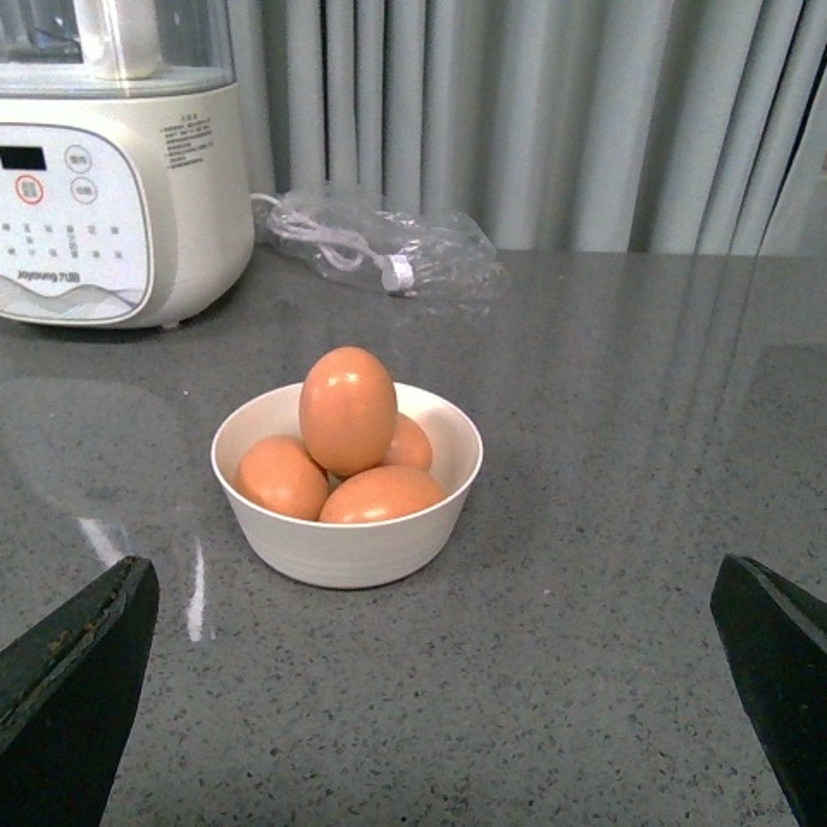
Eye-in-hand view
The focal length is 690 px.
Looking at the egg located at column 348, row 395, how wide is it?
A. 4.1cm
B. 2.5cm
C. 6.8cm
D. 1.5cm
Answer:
A
